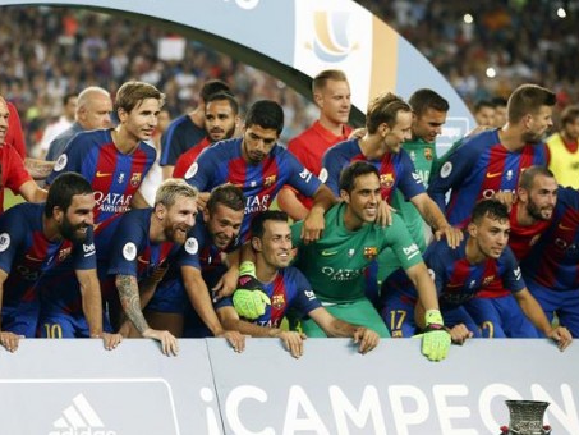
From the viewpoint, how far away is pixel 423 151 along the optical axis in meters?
20.7

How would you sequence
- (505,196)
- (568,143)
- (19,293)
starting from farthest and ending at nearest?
(568,143) > (505,196) > (19,293)

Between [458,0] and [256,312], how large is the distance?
42876 millimetres

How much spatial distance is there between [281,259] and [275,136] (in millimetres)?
811

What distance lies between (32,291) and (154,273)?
78cm

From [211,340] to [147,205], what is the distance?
325cm

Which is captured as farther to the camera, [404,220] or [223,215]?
[404,220]

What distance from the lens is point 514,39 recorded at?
2299 inches

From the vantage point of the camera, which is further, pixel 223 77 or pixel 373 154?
pixel 223 77

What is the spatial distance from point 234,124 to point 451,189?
1704 millimetres

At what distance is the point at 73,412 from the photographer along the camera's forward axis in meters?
14.8

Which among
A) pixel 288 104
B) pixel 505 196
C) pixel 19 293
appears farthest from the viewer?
pixel 288 104

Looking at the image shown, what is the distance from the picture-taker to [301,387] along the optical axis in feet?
52.6

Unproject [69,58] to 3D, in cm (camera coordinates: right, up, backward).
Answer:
(-393, 284, -5230)

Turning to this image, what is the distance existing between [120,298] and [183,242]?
726 mm

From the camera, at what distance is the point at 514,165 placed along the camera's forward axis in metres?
20.3

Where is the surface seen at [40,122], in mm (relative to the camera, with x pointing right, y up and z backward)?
(-3980, 1521, -46741)

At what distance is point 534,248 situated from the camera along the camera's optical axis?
2079 cm

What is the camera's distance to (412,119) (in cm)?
1965

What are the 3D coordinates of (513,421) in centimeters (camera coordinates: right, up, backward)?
(113, -103, -1485)

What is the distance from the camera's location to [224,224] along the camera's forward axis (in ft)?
55.9

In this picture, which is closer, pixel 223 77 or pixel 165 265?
pixel 165 265

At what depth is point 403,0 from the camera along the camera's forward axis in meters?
59.5
